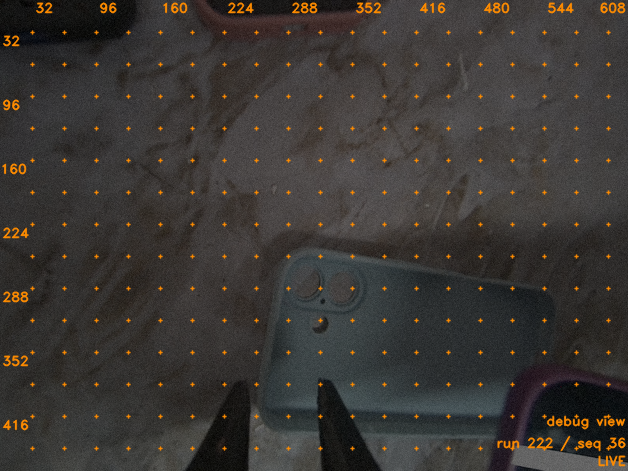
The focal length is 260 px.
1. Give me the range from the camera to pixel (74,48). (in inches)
3.6
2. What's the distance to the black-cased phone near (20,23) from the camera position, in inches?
3.2
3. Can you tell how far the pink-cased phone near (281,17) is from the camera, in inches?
4.2
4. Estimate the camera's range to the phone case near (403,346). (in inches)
5.3
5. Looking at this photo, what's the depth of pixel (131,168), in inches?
3.9
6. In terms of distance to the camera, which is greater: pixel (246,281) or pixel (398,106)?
pixel (398,106)
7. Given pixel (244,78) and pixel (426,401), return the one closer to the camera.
pixel (244,78)
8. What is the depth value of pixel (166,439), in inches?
4.0
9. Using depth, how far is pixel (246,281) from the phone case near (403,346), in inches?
3.3
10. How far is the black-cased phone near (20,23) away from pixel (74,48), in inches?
0.6
